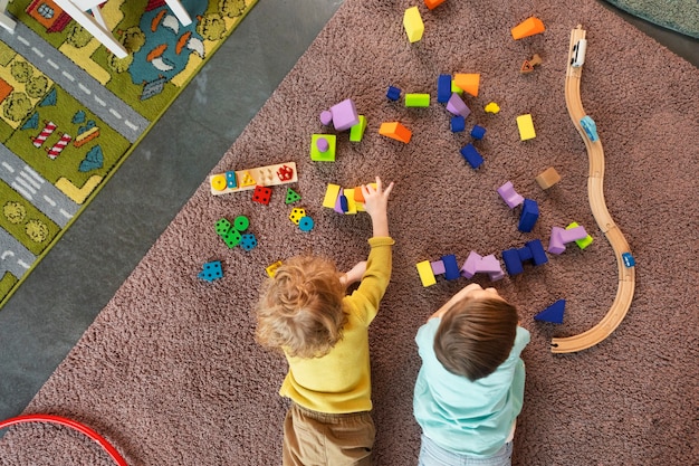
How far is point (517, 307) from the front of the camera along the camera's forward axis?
114 centimetres

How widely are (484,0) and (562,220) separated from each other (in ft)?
1.71

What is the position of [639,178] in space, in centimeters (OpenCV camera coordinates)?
(63, -12, 115)

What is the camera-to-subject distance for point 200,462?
1.17m

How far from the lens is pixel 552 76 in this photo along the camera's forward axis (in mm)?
1173

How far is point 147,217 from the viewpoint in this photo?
47.2 inches

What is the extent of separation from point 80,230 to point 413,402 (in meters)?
0.83

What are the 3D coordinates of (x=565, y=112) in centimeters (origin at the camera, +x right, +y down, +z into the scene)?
(48, -27, 117)

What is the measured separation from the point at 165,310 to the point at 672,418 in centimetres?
112

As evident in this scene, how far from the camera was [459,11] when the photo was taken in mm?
1189

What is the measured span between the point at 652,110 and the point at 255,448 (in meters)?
1.15

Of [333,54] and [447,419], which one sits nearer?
[447,419]

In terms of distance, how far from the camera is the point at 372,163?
1.17m

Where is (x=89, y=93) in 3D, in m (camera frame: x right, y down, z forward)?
(-0.59, -0.32, 1.21)

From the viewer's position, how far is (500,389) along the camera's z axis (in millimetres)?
936

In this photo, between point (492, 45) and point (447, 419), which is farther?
point (492, 45)

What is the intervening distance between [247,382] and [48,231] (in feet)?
1.85

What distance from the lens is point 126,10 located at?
123 centimetres

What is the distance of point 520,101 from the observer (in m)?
1.17

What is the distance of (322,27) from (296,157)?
0.31 m

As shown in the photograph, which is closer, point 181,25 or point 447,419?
point 447,419
